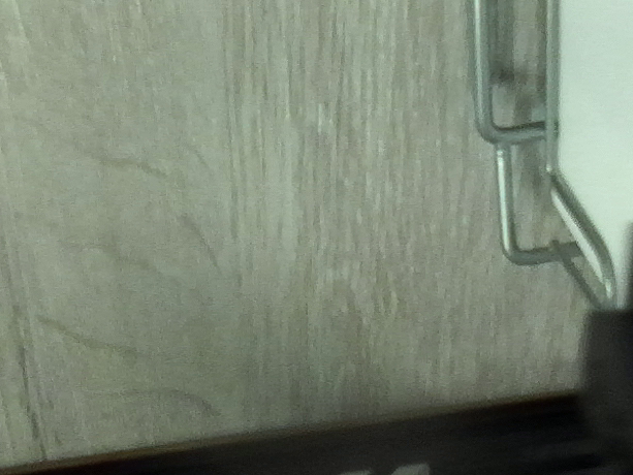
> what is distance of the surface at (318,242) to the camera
Approximately 29.9 centimetres
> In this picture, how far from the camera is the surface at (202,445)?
Approximately 33.2 centimetres
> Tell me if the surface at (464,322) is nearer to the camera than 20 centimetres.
Nope
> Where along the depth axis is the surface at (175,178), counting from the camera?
Approximately 28.2 centimetres
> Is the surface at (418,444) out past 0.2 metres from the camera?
Yep
